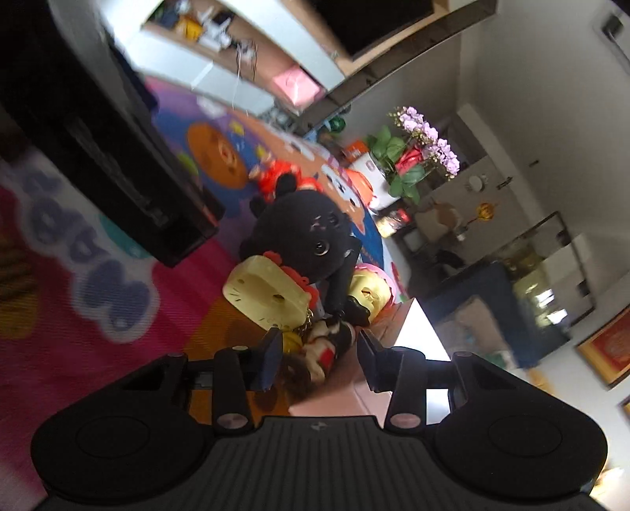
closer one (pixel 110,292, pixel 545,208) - Pixel 110,292.
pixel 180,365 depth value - 79 mm.
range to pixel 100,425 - 44 mm.
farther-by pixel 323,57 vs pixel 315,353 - 1625 mm.
